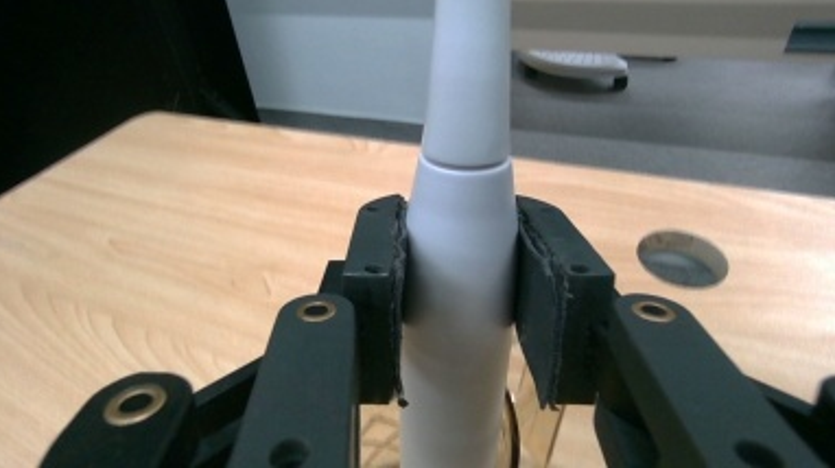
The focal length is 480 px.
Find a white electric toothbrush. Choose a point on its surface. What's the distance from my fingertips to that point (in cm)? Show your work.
Where the fingertips would meet: pixel (451, 233), depth ≈ 11.2 cm
White electric toothbrush: pixel (462, 221), depth ≈ 8.5 cm
Forward = object depth − fingertip depth = 8.5 − 11.2 = -2.7 cm
Right of the fingertips ≈ 0.0 cm
Down from the fingertips ≈ -0.4 cm
Total distance = √(forward² + right² + down²) = √((-2.7)² + 0.0² + (-0.4)²) = 2.7 cm
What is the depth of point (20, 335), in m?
0.292
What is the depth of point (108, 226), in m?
0.375
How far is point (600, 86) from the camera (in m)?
1.681
